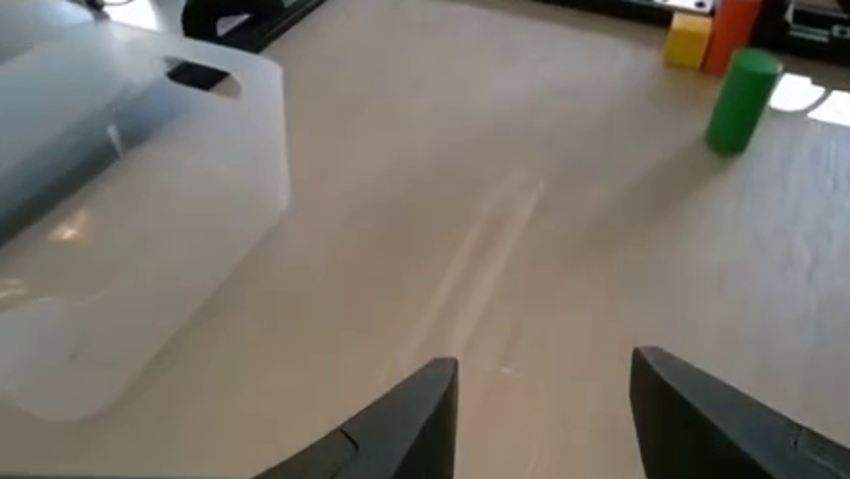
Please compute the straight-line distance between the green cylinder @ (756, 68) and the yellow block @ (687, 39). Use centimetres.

~11.4 centimetres

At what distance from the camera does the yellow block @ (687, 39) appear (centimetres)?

~48.7 centimetres

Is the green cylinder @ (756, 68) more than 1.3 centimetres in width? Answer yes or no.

yes

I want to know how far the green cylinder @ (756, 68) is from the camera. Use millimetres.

~388 millimetres

